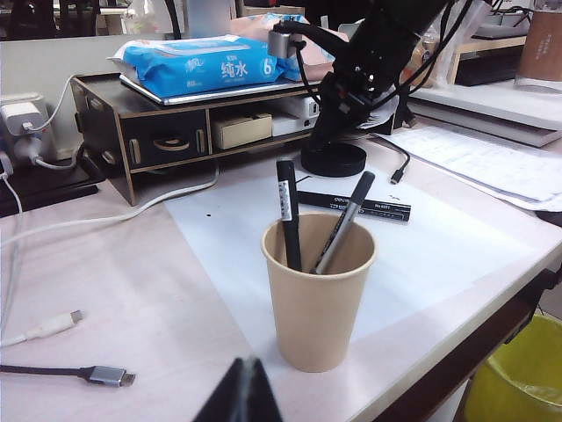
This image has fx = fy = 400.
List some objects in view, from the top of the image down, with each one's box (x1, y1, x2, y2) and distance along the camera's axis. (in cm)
- blue wet wipes package: [120, 35, 281, 98], 45.7 cm
- white power adapter: [0, 102, 44, 136], 50.4 cm
- small cardboard box: [212, 113, 272, 149], 52.5 cm
- white paper sheet: [381, 126, 562, 201], 59.0 cm
- black USB cable: [371, 133, 411, 185], 55.7 cm
- white power adapter: [0, 150, 13, 178], 53.1 cm
- white USB cable: [0, 151, 23, 332], 53.3 cm
- black marker pen: [277, 160, 302, 271], 26.6 cm
- white paper sheet: [166, 161, 530, 375], 39.3 cm
- black marker pen: [311, 171, 375, 274], 27.1 cm
- beige paper cup: [262, 213, 376, 372], 24.2 cm
- white USB cable: [0, 310, 83, 348], 30.2 cm
- yellow trash bin: [465, 315, 562, 422], 91.6 cm
- black USB cable: [0, 365, 135, 387], 26.5 cm

